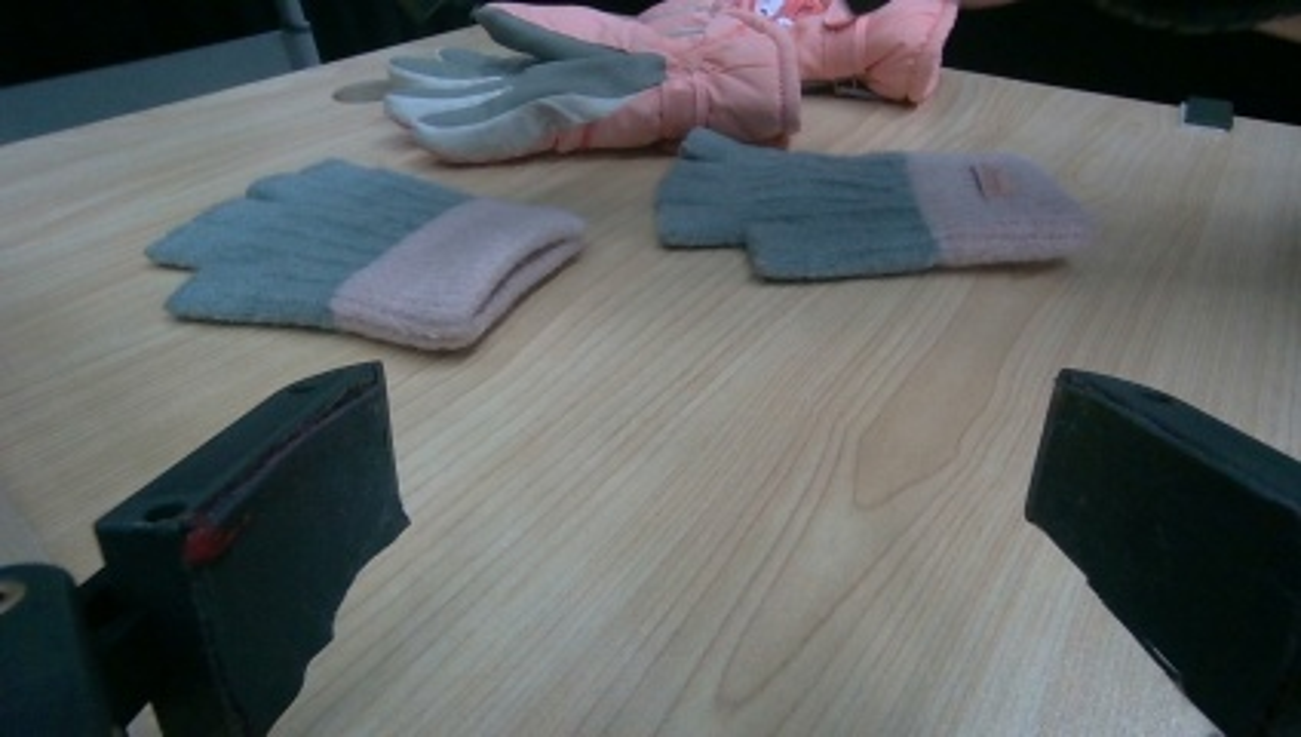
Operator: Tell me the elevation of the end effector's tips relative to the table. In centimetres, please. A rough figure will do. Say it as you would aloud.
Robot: Five centimetres
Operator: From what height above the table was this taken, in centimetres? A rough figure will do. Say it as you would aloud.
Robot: Thirteen centimetres
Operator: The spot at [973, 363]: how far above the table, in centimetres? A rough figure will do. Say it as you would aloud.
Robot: Zero centimetres
